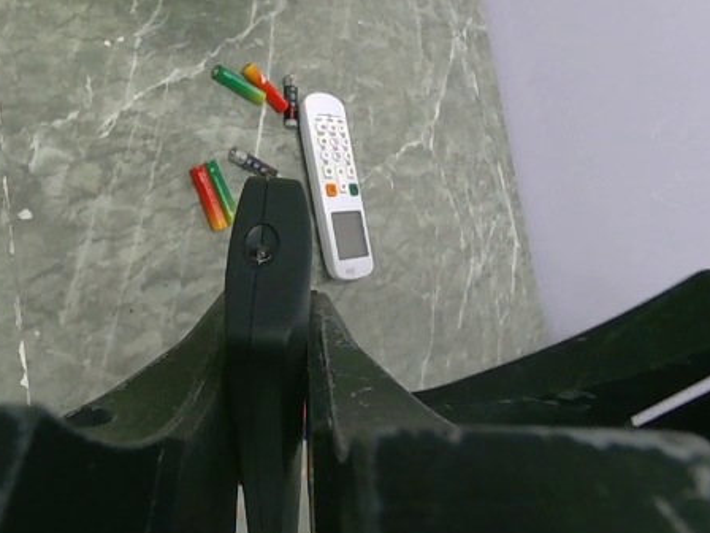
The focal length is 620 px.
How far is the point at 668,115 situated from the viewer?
2.272ft

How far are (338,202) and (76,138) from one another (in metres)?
0.197

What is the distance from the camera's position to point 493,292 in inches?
26.62

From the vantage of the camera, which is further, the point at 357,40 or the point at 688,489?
the point at 357,40

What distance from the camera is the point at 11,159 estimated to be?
1.005ft

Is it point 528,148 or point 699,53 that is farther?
point 528,148

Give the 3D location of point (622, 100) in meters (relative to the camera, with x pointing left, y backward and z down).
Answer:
(-0.303, -0.719, -0.190)

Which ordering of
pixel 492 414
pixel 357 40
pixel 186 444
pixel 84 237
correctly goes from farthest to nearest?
pixel 357 40
pixel 84 237
pixel 492 414
pixel 186 444

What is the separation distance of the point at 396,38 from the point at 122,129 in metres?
0.340

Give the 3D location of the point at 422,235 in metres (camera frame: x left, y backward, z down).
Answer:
(-0.062, -0.589, -0.030)

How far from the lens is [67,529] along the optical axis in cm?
4.3

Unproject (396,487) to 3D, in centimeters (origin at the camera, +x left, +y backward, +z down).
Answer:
(-0.2, -3.3, 1.2)

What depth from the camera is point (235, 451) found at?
110mm

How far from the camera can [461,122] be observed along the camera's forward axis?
684 millimetres

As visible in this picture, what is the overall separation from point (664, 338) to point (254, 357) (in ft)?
0.347

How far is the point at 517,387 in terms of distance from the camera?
172mm

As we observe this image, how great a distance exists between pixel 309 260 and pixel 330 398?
0.090 feet

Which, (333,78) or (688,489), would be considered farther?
(333,78)

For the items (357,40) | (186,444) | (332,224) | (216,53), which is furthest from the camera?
(357,40)

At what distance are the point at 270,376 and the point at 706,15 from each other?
734 millimetres

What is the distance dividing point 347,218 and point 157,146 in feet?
0.518

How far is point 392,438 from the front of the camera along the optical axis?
35 millimetres

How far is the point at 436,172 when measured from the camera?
2.055 feet
